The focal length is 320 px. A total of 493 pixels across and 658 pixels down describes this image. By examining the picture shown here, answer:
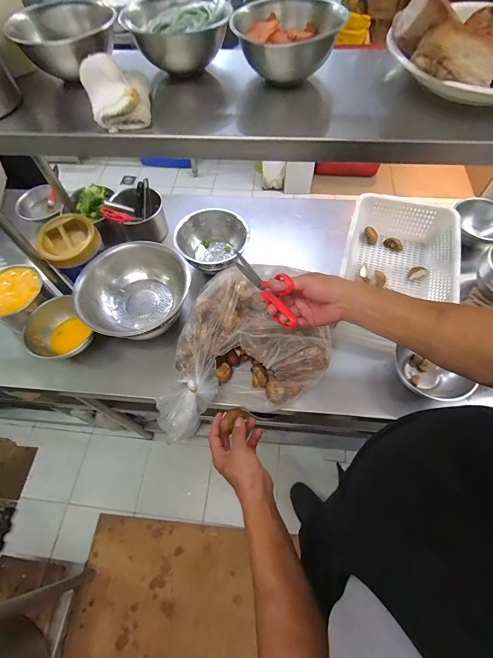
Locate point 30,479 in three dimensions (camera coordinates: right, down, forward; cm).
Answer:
(-106.4, 74.3, 155.7)

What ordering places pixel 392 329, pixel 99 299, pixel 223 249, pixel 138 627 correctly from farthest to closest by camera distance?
pixel 138 627
pixel 223 249
pixel 99 299
pixel 392 329

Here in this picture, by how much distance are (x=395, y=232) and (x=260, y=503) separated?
0.835 metres

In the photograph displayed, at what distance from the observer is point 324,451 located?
147.8cm

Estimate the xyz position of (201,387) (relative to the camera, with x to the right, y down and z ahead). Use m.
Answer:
(-0.095, 0.122, 0.656)

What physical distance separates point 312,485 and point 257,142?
4.702ft

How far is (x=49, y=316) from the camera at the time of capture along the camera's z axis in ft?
2.629

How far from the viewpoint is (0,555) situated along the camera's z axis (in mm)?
1384

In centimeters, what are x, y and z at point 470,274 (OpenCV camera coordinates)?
(62.3, -15.2, 87.6)

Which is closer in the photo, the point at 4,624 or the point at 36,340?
the point at 36,340

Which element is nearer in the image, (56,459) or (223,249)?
(223,249)

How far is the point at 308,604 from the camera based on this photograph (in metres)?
0.417

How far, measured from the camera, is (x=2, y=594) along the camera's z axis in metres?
1.249

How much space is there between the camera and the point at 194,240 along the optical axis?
2.897 feet

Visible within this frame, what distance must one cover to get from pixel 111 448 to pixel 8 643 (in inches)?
27.98

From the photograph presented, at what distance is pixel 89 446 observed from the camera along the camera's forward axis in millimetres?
1597

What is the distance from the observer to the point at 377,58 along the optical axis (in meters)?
0.485

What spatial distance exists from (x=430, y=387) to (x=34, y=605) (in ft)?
5.145

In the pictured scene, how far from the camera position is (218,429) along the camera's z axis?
59.7cm

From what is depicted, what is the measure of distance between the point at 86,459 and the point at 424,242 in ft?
5.653

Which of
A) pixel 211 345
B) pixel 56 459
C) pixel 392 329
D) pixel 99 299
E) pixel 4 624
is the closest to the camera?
pixel 392 329

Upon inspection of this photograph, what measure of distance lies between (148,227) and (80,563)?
1425 mm

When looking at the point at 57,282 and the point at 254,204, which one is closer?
the point at 57,282
